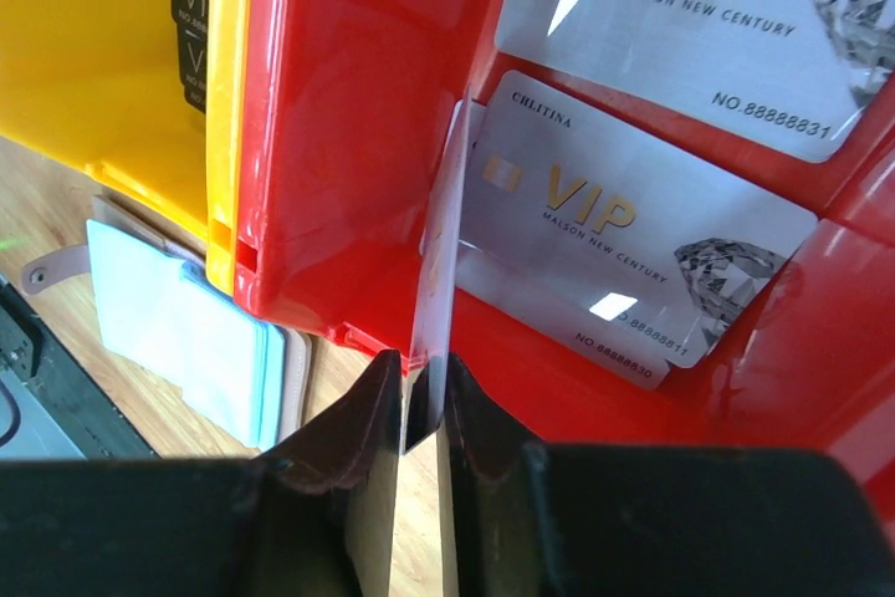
Comparing the yellow bin near (65, 62) with the VIP credit card near (633, 230), the fingertips are nearer to the VIP credit card.
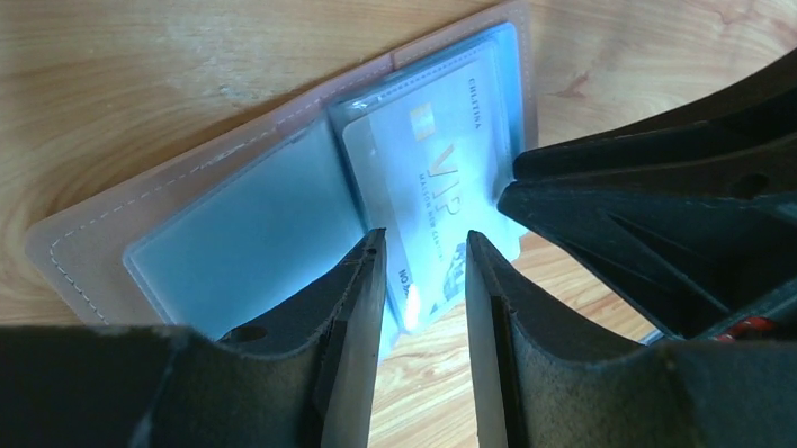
Comparing the card holder near (80, 242) with the white VIP credit card near (428, 150), the fingertips are nearer to the white VIP credit card.
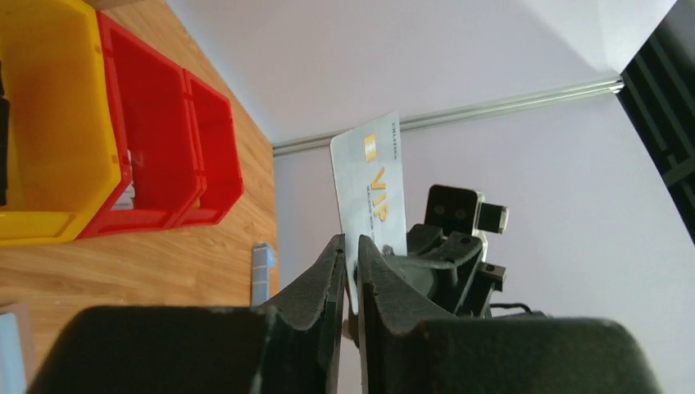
Comparing the white VIP credit card near (365, 148) with the yellow bin near (64, 170), the fingertips are nearer to the white VIP credit card.
